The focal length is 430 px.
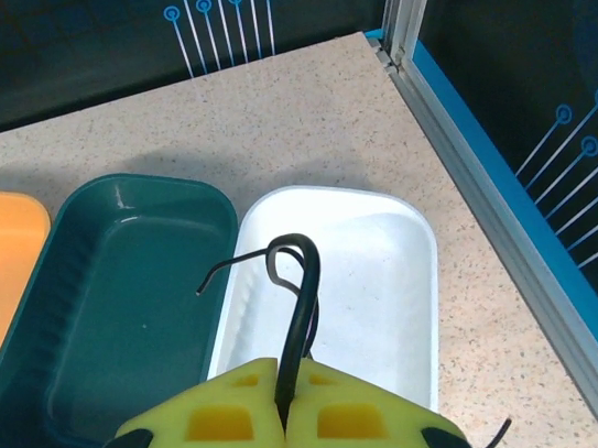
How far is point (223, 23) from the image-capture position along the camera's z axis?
497 millimetres

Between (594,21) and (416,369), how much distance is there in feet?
0.965

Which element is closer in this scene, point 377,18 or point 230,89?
point 230,89

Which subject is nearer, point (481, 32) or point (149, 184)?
point (149, 184)

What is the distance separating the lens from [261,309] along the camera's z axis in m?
0.398

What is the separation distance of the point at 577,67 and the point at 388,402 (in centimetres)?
38.3

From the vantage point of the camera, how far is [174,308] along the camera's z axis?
398 millimetres

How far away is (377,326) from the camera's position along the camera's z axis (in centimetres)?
38.7

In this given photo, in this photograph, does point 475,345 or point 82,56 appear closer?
point 475,345

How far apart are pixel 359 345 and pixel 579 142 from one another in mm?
255

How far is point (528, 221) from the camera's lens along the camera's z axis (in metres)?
0.454

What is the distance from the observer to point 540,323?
404 mm

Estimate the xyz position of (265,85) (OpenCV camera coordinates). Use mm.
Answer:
(-41, -170, 527)

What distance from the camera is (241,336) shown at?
0.376 m

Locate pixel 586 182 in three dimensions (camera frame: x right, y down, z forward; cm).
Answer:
(24.7, -3.6, 37.9)

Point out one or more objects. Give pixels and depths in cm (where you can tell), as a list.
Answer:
- white tray (388, 284): 40.4 cm
- teal tray (112, 284): 41.0 cm
- single black wire (295, 290)

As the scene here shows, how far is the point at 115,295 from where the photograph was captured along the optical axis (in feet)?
1.328

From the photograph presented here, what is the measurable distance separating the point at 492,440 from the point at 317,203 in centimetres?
23.9
